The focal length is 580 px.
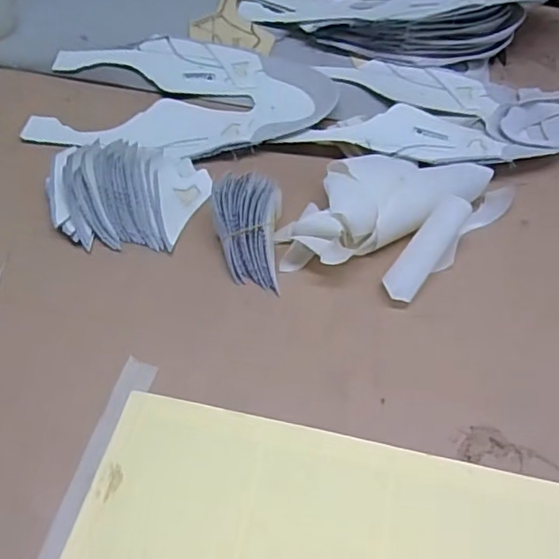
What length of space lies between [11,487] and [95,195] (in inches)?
8.76

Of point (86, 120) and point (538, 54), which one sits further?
point (538, 54)

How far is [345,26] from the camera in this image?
64.0cm

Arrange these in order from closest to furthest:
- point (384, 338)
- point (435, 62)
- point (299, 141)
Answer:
point (384, 338) → point (299, 141) → point (435, 62)

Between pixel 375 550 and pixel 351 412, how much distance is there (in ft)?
0.281

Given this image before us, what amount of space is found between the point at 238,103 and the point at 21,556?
43.3 cm

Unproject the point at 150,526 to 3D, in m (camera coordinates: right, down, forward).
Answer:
(-0.075, 0.144, 0.339)

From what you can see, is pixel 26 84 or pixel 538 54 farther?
pixel 538 54

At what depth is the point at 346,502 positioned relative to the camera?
35.1cm

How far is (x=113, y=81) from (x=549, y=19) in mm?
528

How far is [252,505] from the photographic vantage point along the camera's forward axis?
1.140 ft

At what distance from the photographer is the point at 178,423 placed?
1.244ft

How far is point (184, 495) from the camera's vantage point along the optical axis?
0.351 m

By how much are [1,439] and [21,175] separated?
239 millimetres

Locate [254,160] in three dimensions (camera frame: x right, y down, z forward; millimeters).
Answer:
(-23, -109, 534)

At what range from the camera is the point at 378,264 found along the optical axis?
1.517ft

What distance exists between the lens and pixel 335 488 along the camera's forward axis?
0.355 m

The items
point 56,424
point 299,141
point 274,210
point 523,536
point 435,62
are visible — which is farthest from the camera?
point 435,62

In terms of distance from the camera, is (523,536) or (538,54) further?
(538,54)

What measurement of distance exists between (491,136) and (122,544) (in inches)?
18.29

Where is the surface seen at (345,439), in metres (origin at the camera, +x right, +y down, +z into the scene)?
(0.042, 0.103, 0.375)

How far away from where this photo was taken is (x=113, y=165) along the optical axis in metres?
0.466

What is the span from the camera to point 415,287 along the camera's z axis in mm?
441
